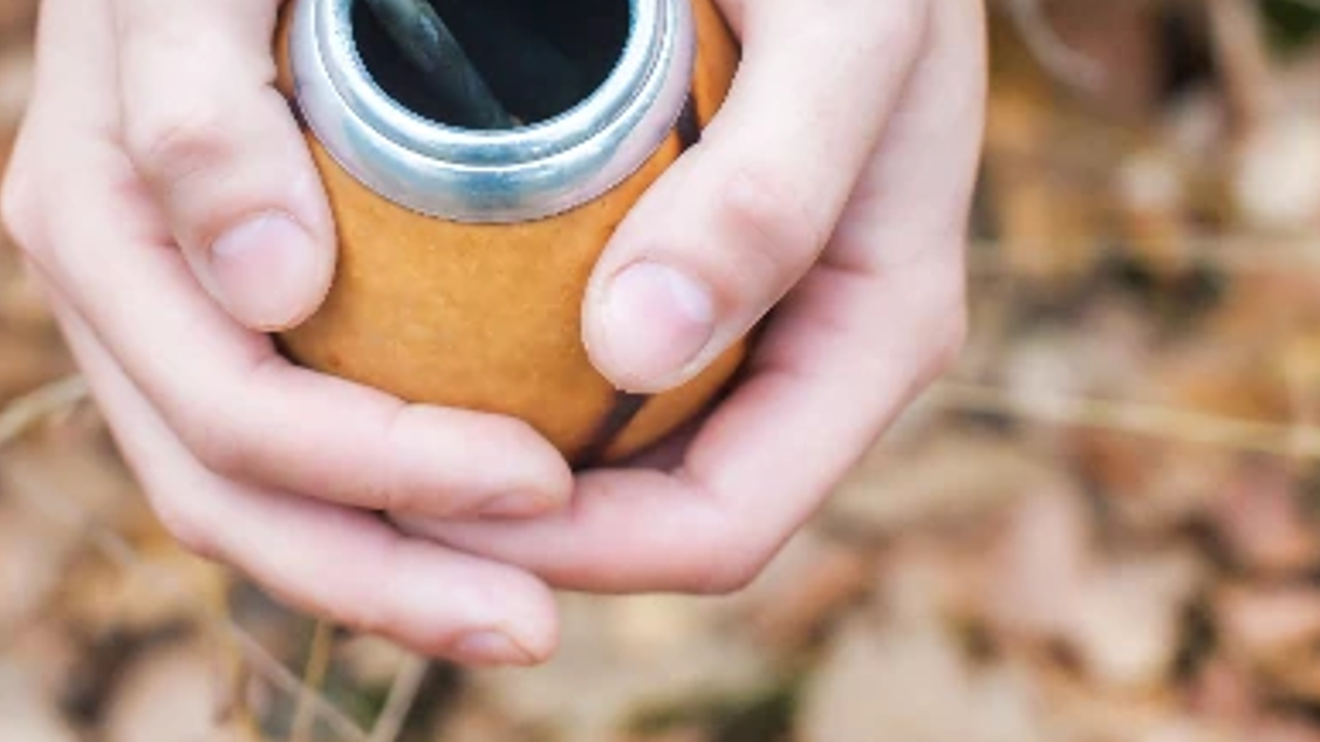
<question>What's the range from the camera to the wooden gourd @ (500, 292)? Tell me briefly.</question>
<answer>53 centimetres from the camera.</answer>
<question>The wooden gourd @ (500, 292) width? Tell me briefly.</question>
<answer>9 centimetres, roughly.</answer>
